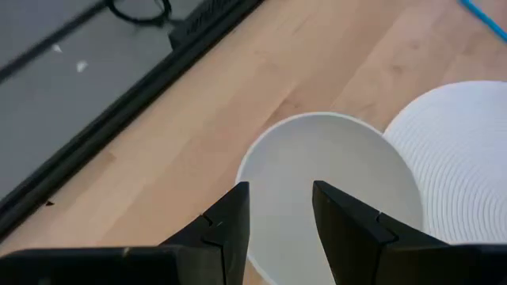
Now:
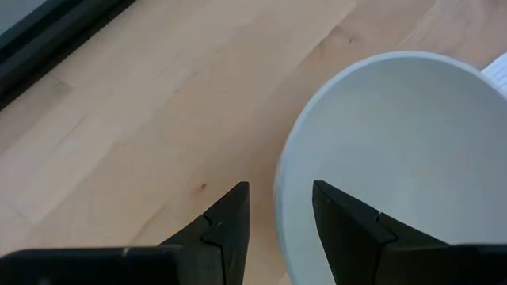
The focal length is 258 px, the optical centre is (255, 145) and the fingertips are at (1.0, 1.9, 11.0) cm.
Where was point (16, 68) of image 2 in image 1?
[86, 149]
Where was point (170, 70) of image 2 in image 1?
[178, 139]
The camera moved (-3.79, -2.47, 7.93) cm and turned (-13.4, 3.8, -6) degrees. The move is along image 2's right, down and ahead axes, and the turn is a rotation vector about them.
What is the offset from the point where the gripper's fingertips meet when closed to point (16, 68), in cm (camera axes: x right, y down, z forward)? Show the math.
Match in image 1: (86, 149)
Lens distortion: small
With the camera's turn undone = (86, 149) rotated by (13.4, -3.8, 6) degrees = (58, 66)
Parallax in x = 58 − 16 = 42 px
Pixels from centre = 58 − 255 = -197 px
Depth = (focal length × move right − pixels from centre × move ahead) ÷ parallax = (258 × (-3.79) − (-197) × 7.93) ÷ 42 = (-977.82 − (-1562.21)) ÷ 42 = 584.39 ÷ 42 = 13.9 cm
Right of the camera ≈ -13.1 cm
Down from the camera ≈ -4.2 cm
From the fingertips = (right, down, depth) − fingertips = (-13.1, -4.2, 13.9) − (1.0, 1.9, 11.0) = (-14.1, -6.1, 2.9) cm
Between the fingers? no
